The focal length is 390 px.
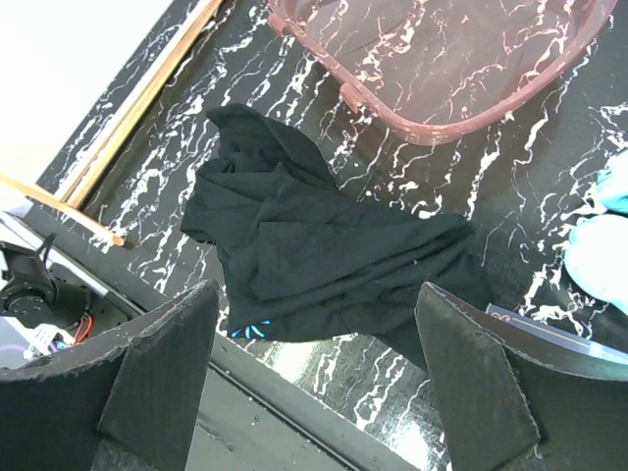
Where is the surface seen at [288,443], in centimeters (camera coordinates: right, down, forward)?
(-3.3, 23.0, 43.2)

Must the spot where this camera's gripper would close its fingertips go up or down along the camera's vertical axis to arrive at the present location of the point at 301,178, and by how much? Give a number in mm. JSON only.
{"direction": "up", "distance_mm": 97}

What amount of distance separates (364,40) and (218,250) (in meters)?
0.41

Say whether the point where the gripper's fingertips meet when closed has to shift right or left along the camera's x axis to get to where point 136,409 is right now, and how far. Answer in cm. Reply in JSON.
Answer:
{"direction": "left", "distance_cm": 3.8}

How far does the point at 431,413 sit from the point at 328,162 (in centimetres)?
34.5

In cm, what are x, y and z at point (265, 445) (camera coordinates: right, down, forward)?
(-6.0, 23.6, 43.7)

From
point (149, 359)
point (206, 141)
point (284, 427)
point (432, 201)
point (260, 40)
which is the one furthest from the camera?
point (260, 40)

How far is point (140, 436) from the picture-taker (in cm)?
8.6

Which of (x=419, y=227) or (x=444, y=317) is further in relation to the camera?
(x=419, y=227)

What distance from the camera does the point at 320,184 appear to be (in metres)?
0.48

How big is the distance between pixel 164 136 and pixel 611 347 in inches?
27.17

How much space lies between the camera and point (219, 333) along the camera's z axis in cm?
50.7

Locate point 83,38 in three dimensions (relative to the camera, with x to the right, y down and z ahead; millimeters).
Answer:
(-436, -374, 707)

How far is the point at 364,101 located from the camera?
421 mm

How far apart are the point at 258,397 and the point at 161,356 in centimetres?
40.6

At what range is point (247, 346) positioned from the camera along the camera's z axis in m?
0.49

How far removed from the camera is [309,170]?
0.50 metres

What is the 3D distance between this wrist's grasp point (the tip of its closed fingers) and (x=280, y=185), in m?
0.31

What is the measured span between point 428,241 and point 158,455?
1.161ft

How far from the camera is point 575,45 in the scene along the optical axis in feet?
1.28

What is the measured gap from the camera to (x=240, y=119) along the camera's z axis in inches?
22.30

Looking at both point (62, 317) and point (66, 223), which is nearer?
point (62, 317)

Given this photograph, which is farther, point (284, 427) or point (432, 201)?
point (432, 201)

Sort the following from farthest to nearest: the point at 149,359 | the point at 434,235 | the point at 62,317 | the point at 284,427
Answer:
the point at 62,317
the point at 284,427
the point at 434,235
the point at 149,359

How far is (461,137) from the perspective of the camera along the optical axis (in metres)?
0.50

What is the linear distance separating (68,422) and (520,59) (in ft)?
2.04

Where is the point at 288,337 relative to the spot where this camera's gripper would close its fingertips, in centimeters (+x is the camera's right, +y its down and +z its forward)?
(-3.3, 9.7, 31.0)
